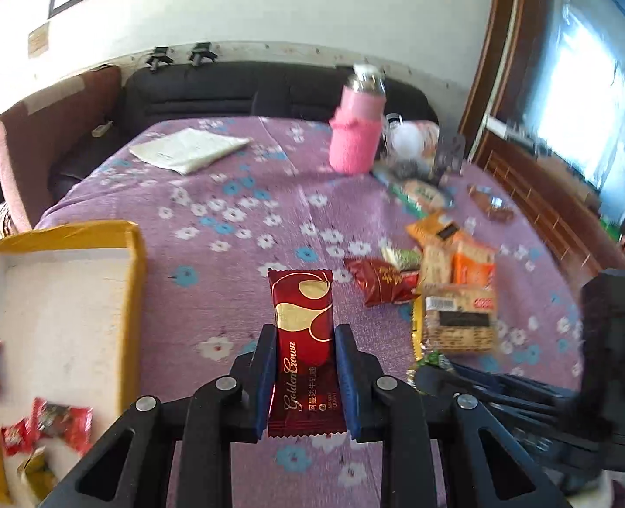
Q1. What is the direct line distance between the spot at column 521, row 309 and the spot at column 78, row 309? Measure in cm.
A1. 51 cm

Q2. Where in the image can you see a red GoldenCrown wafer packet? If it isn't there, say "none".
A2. column 303, row 321

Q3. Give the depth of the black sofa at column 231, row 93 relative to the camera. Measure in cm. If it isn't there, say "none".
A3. 119 cm

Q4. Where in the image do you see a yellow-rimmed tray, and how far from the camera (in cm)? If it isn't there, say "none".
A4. column 132, row 291, 17 cm

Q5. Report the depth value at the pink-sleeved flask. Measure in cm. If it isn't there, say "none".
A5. 39 cm

